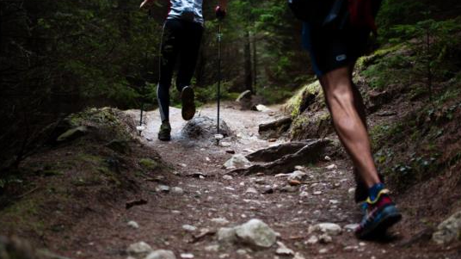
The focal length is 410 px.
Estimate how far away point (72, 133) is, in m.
4.16
